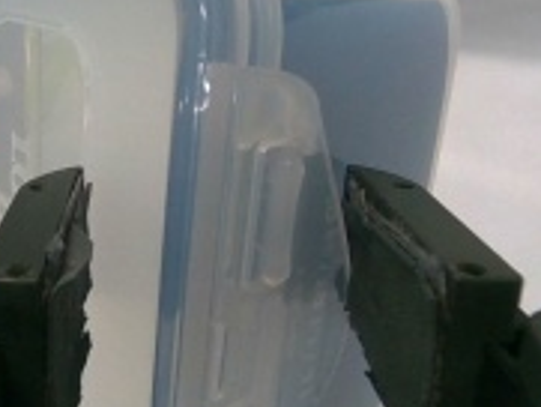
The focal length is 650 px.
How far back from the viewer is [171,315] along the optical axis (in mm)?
88

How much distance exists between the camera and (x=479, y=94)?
247 millimetres

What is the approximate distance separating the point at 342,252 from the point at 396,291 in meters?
0.02

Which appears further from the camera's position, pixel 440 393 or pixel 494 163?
pixel 494 163

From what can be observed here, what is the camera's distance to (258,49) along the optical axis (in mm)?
84

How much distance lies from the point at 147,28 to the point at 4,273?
0.04 m

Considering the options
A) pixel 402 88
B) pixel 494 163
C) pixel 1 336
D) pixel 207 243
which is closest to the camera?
pixel 1 336

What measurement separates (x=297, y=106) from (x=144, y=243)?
3.0cm

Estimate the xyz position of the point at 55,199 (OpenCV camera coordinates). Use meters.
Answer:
(-0.029, -0.001, 0.083)

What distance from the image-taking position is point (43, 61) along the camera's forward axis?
126 millimetres

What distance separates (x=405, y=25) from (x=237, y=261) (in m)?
0.05

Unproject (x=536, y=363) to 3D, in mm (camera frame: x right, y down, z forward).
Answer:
(25, 16, 69)

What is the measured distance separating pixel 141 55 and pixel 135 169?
17 mm

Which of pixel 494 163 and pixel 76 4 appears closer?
pixel 76 4

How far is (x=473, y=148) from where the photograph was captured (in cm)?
23.5

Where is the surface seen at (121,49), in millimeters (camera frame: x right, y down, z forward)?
(-23, -23, 95)

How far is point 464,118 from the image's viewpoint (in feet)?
0.80

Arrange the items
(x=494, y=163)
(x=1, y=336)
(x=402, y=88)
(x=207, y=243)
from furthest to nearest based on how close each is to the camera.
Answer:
(x=494, y=163)
(x=402, y=88)
(x=207, y=243)
(x=1, y=336)

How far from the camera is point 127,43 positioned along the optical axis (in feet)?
0.31

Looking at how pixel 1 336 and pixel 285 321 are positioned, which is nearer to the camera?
pixel 1 336

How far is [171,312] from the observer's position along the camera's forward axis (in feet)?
0.29

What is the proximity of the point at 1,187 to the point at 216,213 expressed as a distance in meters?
0.10

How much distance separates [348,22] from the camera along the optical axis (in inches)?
3.95
